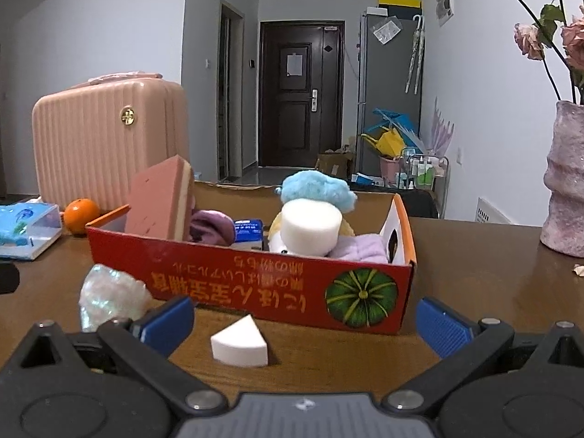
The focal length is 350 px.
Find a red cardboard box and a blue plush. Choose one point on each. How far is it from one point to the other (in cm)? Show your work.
Red cardboard box: pixel (260, 277), depth ~ 28.4 cm
Blue plush: pixel (317, 185), depth ~ 36.0 cm
Difference across the image ~ 9.8 cm
Depth difference = 36.0 - 28.4 = 7.6 cm
Distance = sqrt(difference across the image**2 + depth difference**2) = sqrt(9.8**2 + 7.6**2) = 12.4 cm
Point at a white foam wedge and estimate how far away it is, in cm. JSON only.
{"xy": [239, 342], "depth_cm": 24.2}
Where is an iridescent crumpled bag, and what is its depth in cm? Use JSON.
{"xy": [112, 296], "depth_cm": 23.9}
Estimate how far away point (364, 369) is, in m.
0.245
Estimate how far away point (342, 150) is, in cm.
452.4
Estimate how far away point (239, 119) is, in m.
3.923
